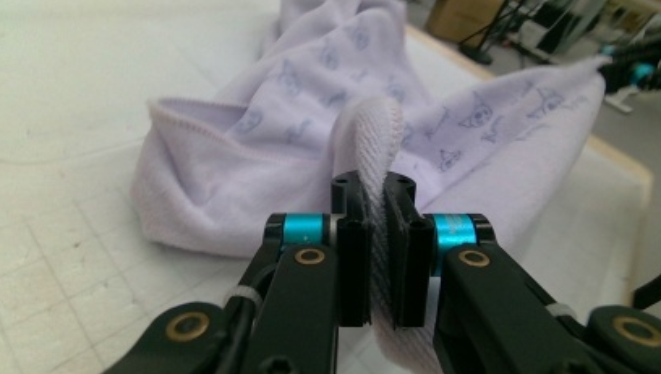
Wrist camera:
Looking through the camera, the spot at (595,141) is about 45.3 cm away.
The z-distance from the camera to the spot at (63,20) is 28.3 cm.
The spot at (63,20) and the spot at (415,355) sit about 35.3 cm from each other.
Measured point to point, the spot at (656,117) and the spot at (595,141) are 330.4 cm apart.
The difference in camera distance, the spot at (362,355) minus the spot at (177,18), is -17.9 cm.
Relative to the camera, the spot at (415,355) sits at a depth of 8.5 cm.
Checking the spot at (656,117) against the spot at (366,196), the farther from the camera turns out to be the spot at (656,117).
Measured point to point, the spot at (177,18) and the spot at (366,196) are 33.1 cm apart.
